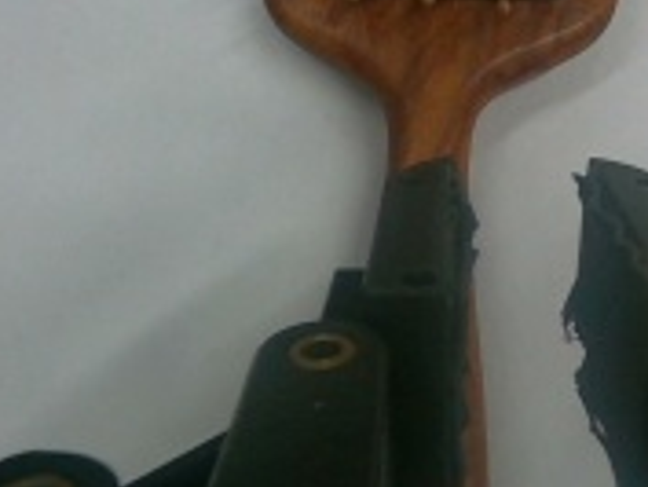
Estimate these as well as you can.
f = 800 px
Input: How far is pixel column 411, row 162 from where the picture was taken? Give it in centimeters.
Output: Somewhere near 16.8 cm.
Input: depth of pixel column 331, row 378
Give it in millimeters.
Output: Roughly 71 mm from the viewpoint.
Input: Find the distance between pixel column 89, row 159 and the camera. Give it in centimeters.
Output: 19.6 cm or so.
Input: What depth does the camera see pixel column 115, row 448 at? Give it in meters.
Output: 0.179 m, roughly.
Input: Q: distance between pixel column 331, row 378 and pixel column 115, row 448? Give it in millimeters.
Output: Close to 121 mm.
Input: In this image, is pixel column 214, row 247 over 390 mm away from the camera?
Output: nope
